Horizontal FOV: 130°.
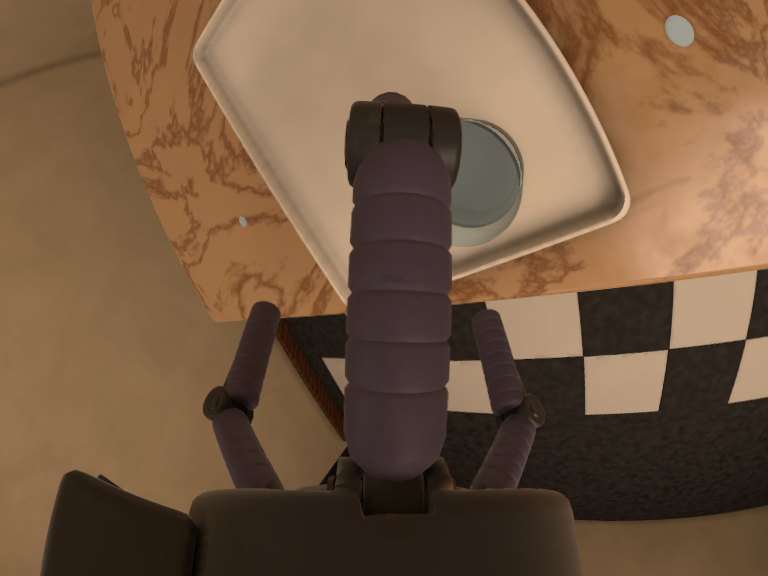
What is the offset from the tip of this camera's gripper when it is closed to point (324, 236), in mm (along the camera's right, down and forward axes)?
(-64, -47, 235)

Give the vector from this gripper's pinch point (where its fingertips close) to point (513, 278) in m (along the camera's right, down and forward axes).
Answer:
(0.118, 0.001, 0.161)

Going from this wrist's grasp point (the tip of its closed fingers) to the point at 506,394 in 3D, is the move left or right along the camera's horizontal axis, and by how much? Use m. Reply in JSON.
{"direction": "right", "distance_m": 0.047}

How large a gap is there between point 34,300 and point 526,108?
1.683 metres

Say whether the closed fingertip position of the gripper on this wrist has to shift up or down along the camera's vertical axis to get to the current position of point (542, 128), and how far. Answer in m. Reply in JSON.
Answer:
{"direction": "up", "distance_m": 0.107}

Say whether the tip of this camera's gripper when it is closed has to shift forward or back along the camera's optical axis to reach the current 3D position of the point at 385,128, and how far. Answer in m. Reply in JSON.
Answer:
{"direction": "back", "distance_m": 0.088}

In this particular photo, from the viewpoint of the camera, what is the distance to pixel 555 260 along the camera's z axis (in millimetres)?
263

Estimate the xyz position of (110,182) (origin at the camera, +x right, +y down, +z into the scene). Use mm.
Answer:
(-1283, -495, 1173)

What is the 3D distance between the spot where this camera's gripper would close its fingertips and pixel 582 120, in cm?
19.0

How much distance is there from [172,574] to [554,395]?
1.526 m

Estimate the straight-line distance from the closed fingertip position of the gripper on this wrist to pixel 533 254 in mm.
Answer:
192

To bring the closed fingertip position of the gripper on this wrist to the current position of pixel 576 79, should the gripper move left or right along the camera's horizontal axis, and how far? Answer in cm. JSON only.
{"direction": "right", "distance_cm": 12.6}

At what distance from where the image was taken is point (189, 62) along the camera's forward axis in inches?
13.00

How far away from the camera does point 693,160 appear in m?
0.163

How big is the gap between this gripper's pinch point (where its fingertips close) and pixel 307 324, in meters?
1.766

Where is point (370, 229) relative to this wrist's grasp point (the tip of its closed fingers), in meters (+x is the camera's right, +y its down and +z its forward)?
(0.000, 0.003, -0.090)

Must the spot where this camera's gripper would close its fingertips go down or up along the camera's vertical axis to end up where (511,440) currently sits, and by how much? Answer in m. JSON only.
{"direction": "down", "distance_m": 0.061}

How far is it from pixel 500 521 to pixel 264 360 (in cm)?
11.0

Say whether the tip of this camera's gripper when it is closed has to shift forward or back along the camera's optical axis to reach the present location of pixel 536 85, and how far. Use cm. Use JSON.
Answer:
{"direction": "forward", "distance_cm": 6.5}

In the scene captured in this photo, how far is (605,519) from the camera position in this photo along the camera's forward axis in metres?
1.553
